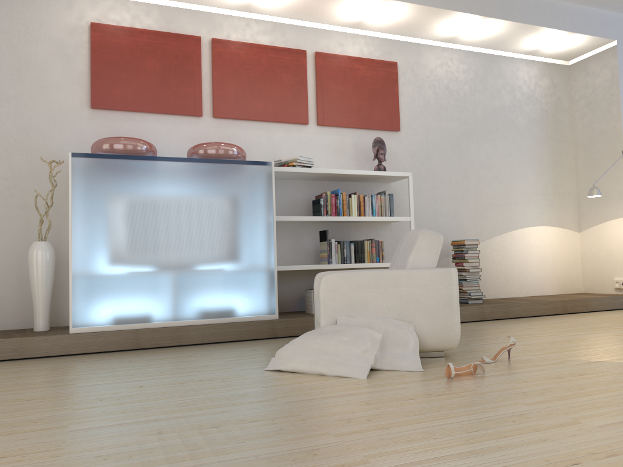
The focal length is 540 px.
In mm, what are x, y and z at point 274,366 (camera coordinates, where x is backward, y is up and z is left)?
(-3235, -801, 224)

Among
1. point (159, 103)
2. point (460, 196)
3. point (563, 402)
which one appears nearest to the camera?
point (563, 402)

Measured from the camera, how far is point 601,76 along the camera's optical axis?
22.1 feet

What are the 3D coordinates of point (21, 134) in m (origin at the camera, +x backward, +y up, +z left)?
(-4.67, 0.86, 2.51)

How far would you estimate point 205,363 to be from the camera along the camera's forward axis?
11.7 feet

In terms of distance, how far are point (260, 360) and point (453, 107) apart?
4190 mm

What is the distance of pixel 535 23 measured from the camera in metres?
6.05

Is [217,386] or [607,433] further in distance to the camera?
[217,386]

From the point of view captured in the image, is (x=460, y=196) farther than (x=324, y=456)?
Yes

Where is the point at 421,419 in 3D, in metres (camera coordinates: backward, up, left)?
(-2.13, -0.74, -0.44)

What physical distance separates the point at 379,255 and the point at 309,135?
1.46 m

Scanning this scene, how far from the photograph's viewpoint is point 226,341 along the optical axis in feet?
14.8

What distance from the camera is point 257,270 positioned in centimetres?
468

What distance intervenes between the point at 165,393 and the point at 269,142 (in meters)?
3.31

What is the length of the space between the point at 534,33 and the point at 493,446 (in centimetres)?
574

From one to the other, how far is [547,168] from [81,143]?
18.1ft

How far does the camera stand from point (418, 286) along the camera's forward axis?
3416mm

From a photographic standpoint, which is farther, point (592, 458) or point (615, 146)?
point (615, 146)

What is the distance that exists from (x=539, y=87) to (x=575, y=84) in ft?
1.77

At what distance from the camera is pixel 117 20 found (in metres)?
5.04

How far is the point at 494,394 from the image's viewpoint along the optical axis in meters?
2.49

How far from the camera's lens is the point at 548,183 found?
6906mm

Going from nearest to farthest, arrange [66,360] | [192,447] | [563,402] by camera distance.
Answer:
[192,447]
[563,402]
[66,360]
